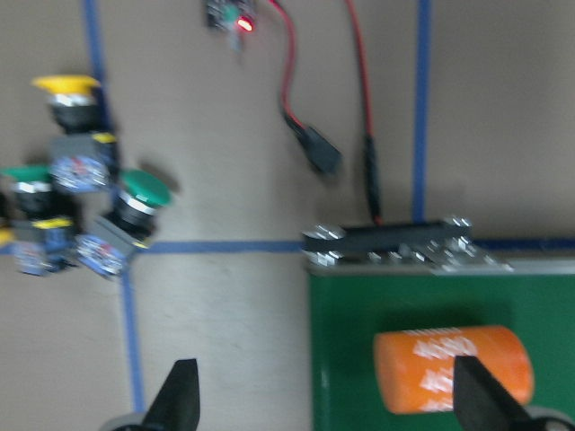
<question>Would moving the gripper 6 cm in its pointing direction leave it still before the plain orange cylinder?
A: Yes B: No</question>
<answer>A</answer>
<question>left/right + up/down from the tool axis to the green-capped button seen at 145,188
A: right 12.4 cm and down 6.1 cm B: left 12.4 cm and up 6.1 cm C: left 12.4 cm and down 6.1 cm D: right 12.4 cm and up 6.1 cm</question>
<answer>B</answer>
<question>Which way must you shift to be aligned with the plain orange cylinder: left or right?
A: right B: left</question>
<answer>A</answer>
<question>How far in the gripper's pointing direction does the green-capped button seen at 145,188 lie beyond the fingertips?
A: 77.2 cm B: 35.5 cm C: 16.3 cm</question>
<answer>C</answer>
